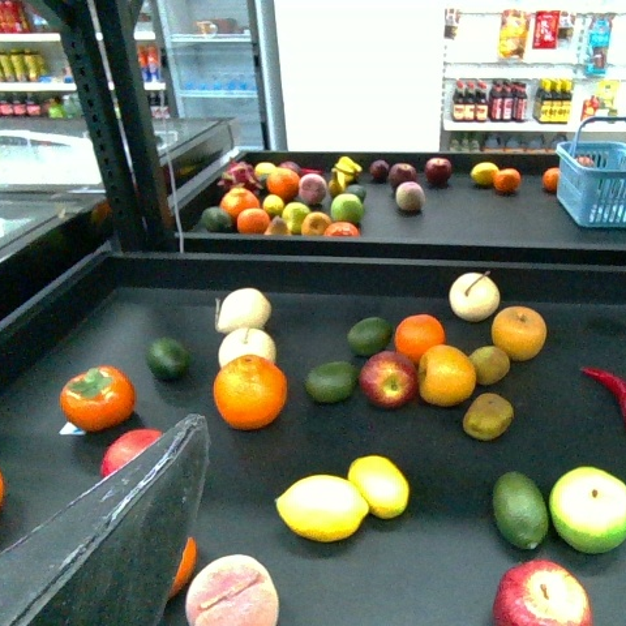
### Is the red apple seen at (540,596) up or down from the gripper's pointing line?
Down.

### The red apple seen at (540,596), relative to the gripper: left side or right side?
Right.

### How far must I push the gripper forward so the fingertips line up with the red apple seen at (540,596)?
~7.3 in.

